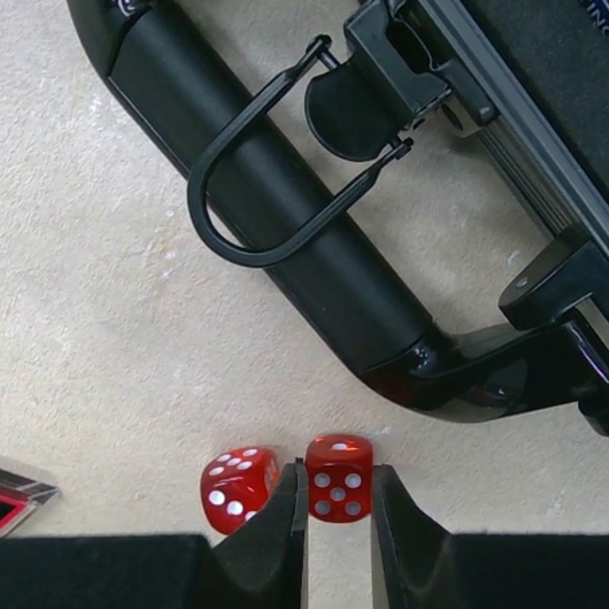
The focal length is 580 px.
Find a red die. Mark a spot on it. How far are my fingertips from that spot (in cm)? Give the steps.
Where the fingertips would meet: at (343, 472), depth ≈ 14.6 cm
Red die: at (340, 452), depth ≈ 14.9 cm
Ahead = object depth - fingertip depth = 14.9 - 14.6 = 0.3 cm
Right of the fingertips ≈ -0.1 cm
Down from the fingertips ≈ -0.4 cm
Total distance = sqrt(ahead^2 + right^2 + down^2) = sqrt(0.3^2 + (-0.1)^2 + (-0.4)^2) = 0.5 cm
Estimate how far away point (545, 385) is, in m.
0.116
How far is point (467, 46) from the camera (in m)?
0.088
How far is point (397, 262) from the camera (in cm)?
15.0
